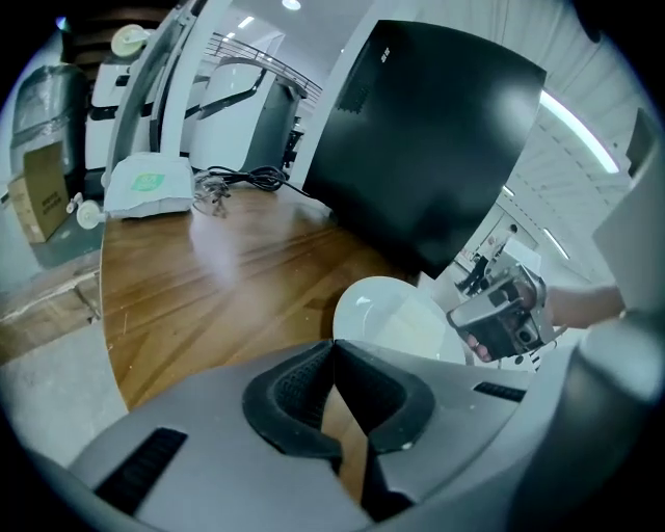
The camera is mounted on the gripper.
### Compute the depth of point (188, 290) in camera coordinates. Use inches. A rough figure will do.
Approx. 4 in

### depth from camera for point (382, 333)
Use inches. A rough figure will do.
Approx. 6 in

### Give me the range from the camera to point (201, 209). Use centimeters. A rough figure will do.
Approx. 19 cm

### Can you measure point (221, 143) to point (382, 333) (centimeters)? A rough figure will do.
Approx. 146 cm

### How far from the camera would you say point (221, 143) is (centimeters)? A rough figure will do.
Approx. 82 cm

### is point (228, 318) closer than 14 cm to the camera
Yes

